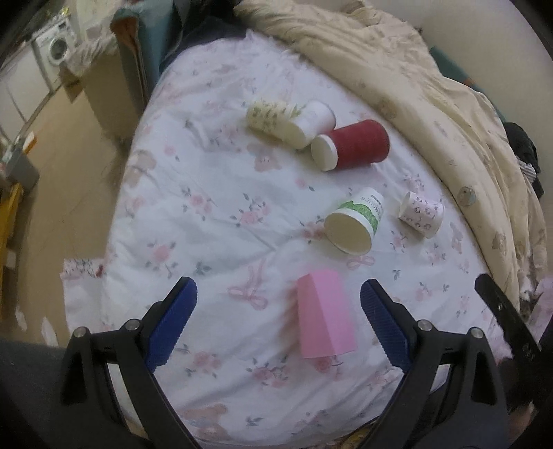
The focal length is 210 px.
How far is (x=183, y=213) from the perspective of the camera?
10.27 inches

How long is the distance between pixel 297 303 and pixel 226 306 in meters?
0.087

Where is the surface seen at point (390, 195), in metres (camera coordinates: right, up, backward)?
(0.212, 0.054, -0.354)

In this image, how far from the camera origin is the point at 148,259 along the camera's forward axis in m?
0.223

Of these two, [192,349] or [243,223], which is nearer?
[192,349]

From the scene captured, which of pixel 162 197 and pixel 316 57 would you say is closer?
pixel 162 197

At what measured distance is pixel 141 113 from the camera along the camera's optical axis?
39.6cm

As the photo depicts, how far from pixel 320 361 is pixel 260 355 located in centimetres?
7.8

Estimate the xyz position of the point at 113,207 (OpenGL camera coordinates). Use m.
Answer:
(-0.688, 0.069, -0.703)

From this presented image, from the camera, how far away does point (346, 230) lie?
262 millimetres

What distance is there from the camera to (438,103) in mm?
466

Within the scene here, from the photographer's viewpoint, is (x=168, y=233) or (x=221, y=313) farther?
(x=168, y=233)

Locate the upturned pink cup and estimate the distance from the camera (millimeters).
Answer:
(325, 318), 191 millimeters

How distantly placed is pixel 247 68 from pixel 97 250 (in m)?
0.846

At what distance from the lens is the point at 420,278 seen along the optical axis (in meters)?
0.297

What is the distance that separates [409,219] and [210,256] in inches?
12.43

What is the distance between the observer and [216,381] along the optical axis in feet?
0.604

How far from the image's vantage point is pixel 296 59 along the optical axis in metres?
0.485
